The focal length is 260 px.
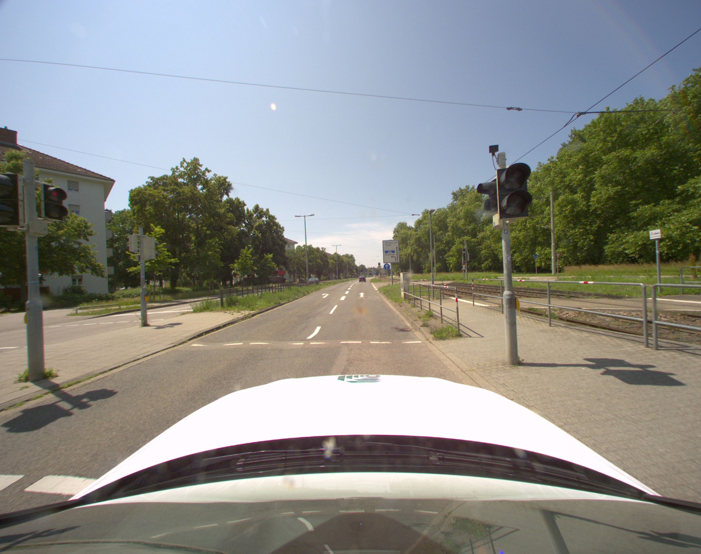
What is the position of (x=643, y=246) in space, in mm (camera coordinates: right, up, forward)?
(31509, 3084, 28682)

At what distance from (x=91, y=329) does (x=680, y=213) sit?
4794cm

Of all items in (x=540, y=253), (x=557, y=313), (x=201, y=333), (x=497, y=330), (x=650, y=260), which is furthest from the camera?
(x=540, y=253)

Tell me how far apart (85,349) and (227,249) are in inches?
1574

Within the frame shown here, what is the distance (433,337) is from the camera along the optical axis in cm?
615

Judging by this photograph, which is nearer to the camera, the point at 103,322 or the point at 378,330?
the point at 378,330

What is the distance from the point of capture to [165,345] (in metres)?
5.99

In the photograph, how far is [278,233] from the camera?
204 ft

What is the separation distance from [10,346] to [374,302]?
42.5 ft

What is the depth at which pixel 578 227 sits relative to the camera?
116 ft

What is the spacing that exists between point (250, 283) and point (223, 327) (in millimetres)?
41635

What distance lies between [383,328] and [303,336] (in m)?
2.26

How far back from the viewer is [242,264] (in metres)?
36.8

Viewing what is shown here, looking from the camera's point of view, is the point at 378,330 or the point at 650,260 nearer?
the point at 378,330

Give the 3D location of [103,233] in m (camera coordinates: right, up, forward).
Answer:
(-30.23, 4.94, 31.51)

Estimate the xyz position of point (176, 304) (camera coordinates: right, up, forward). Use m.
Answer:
(-13.46, -2.19, 19.75)

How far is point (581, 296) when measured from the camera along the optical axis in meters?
11.3

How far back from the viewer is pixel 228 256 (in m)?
45.5

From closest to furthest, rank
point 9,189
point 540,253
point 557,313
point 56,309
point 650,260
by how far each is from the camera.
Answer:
1. point 9,189
2. point 557,313
3. point 56,309
4. point 650,260
5. point 540,253

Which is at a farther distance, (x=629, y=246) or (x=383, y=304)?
(x=629, y=246)

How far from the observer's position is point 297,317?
9974mm

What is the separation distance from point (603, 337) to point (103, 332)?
12734 millimetres

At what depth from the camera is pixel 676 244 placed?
29.1 m
